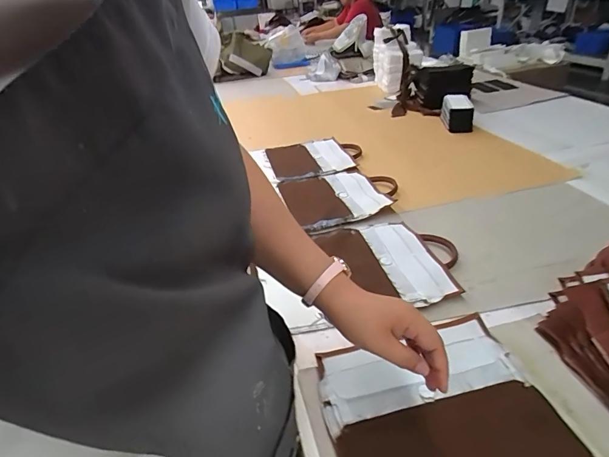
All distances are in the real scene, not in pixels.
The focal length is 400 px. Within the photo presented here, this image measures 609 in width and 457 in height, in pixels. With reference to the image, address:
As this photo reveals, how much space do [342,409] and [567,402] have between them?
0.262 metres

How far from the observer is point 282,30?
253.6cm

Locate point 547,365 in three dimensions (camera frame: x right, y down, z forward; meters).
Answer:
(0.313, 0.176, 0.509)

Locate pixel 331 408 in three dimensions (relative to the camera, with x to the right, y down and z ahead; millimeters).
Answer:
(31, 205, 452)

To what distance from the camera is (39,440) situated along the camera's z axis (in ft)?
0.408

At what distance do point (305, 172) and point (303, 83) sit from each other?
1.093 m

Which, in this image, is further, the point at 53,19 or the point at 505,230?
the point at 505,230

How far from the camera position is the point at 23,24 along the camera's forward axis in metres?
0.145

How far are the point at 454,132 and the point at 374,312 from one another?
107.4cm

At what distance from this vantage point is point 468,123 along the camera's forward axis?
1.291 metres

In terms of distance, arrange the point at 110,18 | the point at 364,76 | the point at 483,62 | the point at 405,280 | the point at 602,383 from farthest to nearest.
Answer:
the point at 483,62
the point at 364,76
the point at 405,280
the point at 602,383
the point at 110,18

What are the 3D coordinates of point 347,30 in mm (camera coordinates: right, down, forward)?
(223, -1026, 2050)

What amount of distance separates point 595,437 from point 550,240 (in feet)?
2.333

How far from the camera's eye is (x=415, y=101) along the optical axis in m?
1.530

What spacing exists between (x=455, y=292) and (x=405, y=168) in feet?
3.349

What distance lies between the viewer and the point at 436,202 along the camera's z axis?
4.686ft

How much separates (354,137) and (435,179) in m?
0.561

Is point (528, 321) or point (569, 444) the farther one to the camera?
point (528, 321)

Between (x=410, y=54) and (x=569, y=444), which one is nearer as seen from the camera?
(x=569, y=444)

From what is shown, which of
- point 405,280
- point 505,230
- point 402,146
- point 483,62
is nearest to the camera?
point 405,280

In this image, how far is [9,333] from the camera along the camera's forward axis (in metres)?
0.119

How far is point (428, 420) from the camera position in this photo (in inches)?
17.63

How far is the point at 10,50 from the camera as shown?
5.60 inches
